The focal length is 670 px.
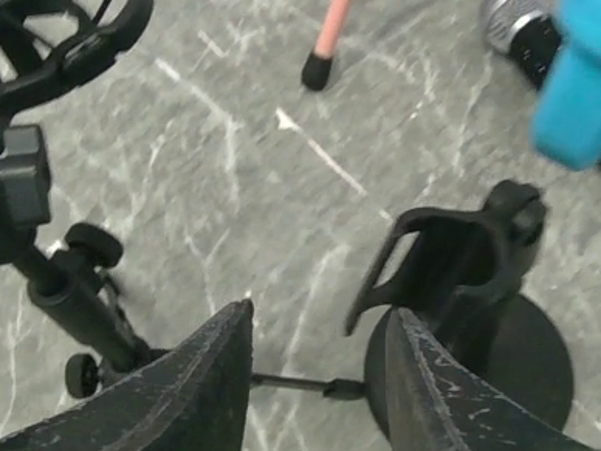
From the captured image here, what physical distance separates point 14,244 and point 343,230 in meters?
0.25

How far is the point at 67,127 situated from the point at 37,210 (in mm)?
340

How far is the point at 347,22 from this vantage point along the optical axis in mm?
530

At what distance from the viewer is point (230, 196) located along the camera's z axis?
457 mm

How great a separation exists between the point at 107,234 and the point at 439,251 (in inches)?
4.97

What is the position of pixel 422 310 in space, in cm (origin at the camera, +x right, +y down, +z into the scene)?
(4.2, 2.9, 22.6)

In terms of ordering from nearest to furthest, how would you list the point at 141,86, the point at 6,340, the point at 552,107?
the point at 552,107
the point at 6,340
the point at 141,86

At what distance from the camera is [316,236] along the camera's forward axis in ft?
1.42

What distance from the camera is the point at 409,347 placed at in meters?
0.11

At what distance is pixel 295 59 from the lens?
20.29 inches

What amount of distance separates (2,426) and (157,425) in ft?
1.17

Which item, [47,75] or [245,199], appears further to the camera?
[245,199]

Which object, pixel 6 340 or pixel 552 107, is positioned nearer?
pixel 552 107

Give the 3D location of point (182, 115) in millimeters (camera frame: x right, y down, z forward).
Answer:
(-85, -80, 498)

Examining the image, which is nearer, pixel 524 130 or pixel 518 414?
pixel 518 414

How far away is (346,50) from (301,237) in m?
0.17

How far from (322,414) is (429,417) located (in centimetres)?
29.7

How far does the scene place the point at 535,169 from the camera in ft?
1.44

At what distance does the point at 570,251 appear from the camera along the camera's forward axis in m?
0.40

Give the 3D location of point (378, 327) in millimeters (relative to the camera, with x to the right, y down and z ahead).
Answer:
(45, 58, 378)

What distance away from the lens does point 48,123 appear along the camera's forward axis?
510 millimetres

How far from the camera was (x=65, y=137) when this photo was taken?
50.0 centimetres

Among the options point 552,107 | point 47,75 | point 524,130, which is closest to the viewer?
point 552,107
